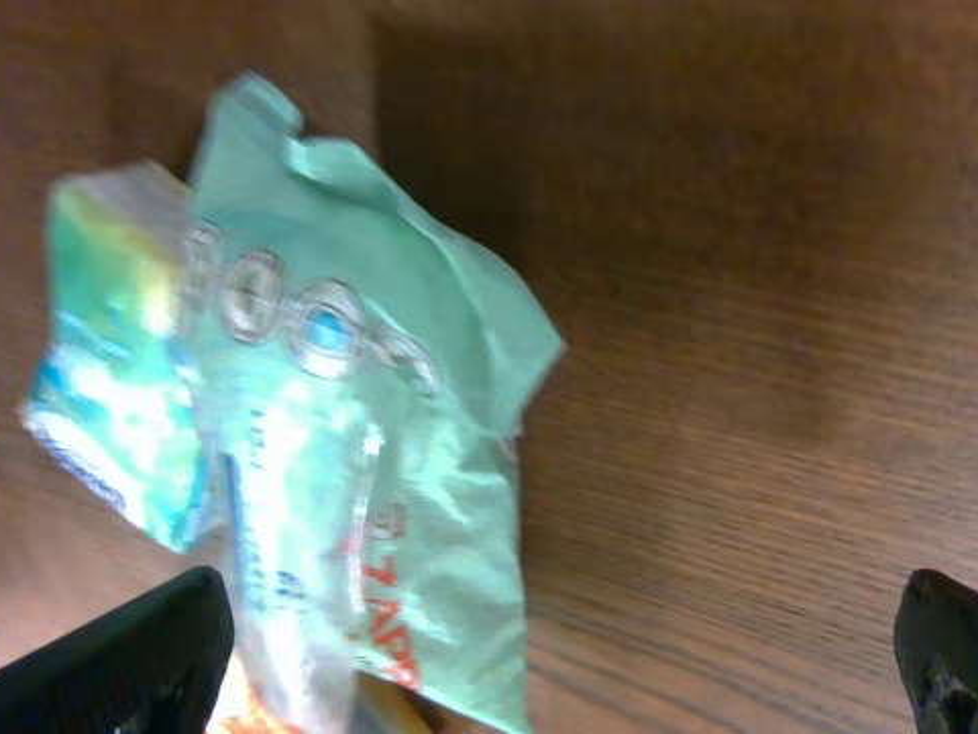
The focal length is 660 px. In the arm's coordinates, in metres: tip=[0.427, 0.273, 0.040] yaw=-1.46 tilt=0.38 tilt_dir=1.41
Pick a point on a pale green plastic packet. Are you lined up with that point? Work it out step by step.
Pale green plastic packet: pixel (377, 343)
Where the gripper would land: (636, 469)
Error right in the picture ≈ -0.026 m
Error up in the picture ≈ 0.037 m
Picture right, in the arm's axes = (cos(yaw), sin(yaw)) = (cos(-1.46), sin(-1.46)) = (0.111, -0.994)
Picture up, in the arm's axes = (-sin(yaw), cos(yaw)) = (0.994, 0.111)
Move = error right * picture right + error up * picture up = -0.026 * (0.111, -0.994) + 0.037 * (0.994, 0.111) = (0.034, 0.030) m
New position = tip + move = (0.427, 0.273) + (0.034, 0.030) = (0.461, 0.303) m
Distance to move = sqrt(0.034^2 + 0.030^2) = 0.045 m
Lined up (within 0.02 m)? 0.045 >= 0.02, so no
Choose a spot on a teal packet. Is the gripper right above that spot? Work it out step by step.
Teal packet: pixel (109, 398)
Where the gripper would land: (636, 469)
Error right in the picture ≈ -0.104 m
Error up in the picture ≈ 0.013 m
Picture right, in the arm's axes = (cos(yaw), sin(yaw)) = (cos(-1.46), sin(-1.46)) = (0.111, -0.994)
Picture up, in the arm's axes = (-sin(yaw), cos(yaw)) = (0.994, 0.111)
Move = error right * picture right + error up * picture up = -0.104 * (0.111, -0.994) + 0.013 * (0.994, 0.111) = (0.001, 0.105) m
New position = tip + move = (0.427, 0.273) + (0.001, 0.105) = (0.428, 0.378) m
Distance to move = sqrt(0.001^2 + 0.105^2) = 0.105 m
Lined up (within 0.02 m)? 0.105 >= 0.02, so no
